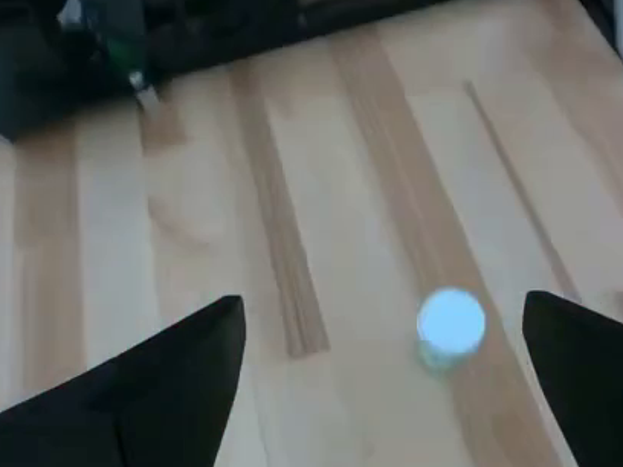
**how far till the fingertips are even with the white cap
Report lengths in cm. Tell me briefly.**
8.0 cm or so.

